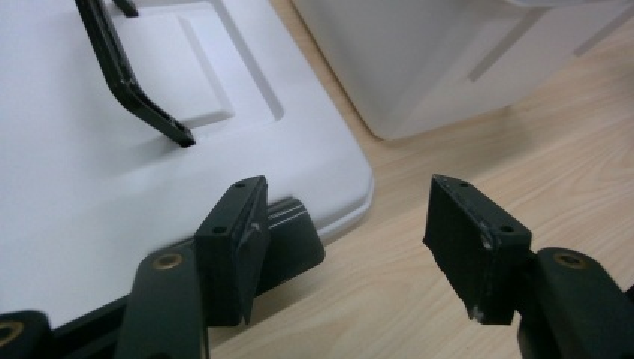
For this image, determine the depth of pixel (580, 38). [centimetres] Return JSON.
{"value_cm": 19.4}
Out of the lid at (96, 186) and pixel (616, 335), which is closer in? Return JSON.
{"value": "pixel (616, 335)"}
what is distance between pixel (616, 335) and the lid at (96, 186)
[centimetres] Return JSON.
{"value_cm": 17.1}
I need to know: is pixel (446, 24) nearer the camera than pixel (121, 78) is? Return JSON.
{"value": false}
